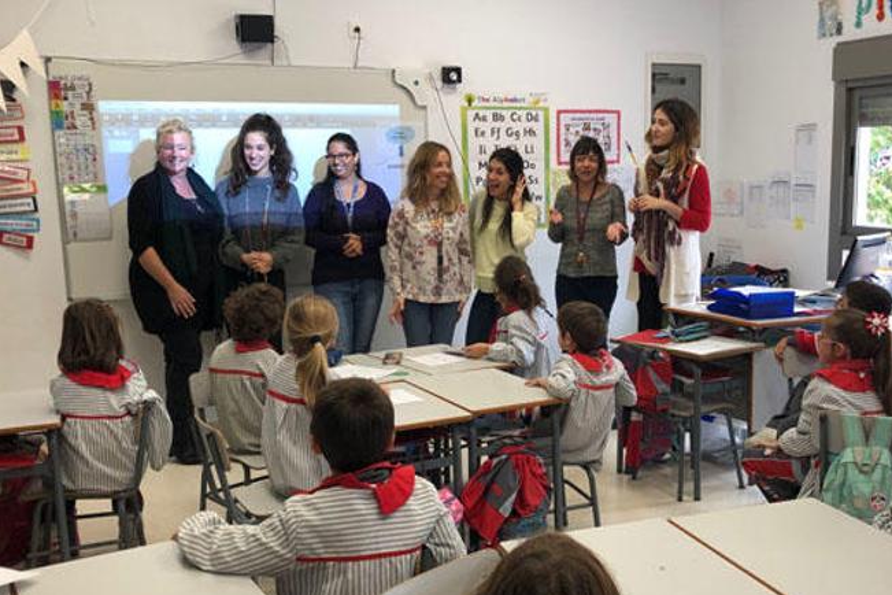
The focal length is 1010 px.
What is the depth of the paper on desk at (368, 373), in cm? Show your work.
Endpoints: (329, 369), (396, 375)
Actual size ≈ 27.8 cm
Apparent size = √((396 - 329)² + (375 - 369)²) = 67 px
Distance = focal length · actual size / apparent size = 1010 · 27.8 / 67 = 419.1 cm
